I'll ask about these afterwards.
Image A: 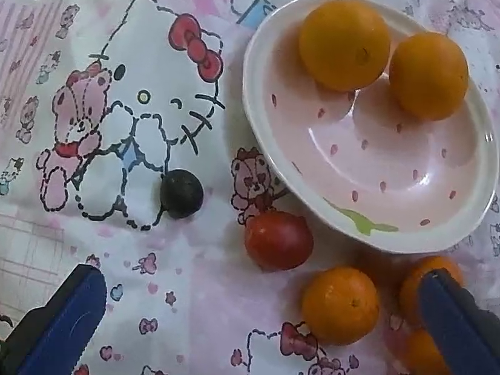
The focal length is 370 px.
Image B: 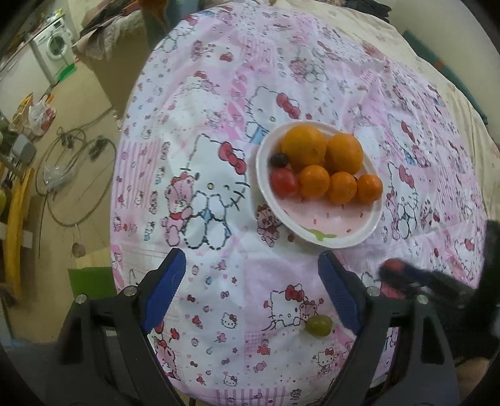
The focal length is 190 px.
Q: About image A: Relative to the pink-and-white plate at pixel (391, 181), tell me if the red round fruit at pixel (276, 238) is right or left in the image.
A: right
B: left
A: B: left
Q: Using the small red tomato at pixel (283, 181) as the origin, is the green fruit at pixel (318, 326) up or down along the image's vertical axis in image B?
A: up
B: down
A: B: down
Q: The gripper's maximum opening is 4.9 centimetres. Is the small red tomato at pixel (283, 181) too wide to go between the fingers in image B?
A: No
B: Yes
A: A: No
